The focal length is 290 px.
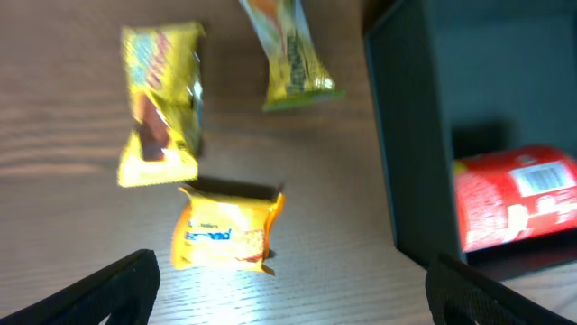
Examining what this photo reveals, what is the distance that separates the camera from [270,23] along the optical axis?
0.209 meters

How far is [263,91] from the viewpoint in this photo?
231 mm

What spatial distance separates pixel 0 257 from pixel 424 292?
332 mm

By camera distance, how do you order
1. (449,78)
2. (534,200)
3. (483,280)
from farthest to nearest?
(449,78), (534,200), (483,280)

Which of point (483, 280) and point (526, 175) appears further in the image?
point (526, 175)

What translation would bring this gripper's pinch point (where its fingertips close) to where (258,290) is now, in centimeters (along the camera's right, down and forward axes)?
(-2.5, 6.9, 14.0)

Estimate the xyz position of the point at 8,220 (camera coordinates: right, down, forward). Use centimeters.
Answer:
(-20.3, 4.2, 20.9)

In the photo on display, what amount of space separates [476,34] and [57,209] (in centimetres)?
36.6

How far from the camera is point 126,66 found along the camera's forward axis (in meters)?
0.216

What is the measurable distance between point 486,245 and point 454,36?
17.3cm

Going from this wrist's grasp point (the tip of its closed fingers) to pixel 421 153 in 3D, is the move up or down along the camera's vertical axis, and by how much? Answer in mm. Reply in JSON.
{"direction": "up", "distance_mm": 40}

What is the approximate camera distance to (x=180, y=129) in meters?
0.198

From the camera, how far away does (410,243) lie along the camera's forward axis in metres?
0.228

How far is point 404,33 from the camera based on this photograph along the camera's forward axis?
187 mm

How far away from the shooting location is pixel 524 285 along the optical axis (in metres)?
0.269

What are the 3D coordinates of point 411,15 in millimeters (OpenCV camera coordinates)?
(73, -89, 176)

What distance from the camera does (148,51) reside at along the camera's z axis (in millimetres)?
194

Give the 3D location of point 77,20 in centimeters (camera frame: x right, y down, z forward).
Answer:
(-15.6, -10.4, 21.1)

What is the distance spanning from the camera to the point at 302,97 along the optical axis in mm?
207

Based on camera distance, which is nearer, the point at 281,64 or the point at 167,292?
the point at 281,64

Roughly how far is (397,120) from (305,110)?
0.071 meters

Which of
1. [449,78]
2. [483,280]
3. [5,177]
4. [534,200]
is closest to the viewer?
[483,280]

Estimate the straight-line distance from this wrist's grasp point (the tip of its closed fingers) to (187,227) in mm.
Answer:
133

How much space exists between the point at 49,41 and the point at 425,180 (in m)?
0.282

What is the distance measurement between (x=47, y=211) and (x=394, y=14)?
0.925 feet

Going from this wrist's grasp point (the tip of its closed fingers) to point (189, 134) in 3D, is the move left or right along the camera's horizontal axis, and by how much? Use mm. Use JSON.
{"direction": "left", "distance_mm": 72}

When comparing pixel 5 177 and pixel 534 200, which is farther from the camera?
pixel 5 177
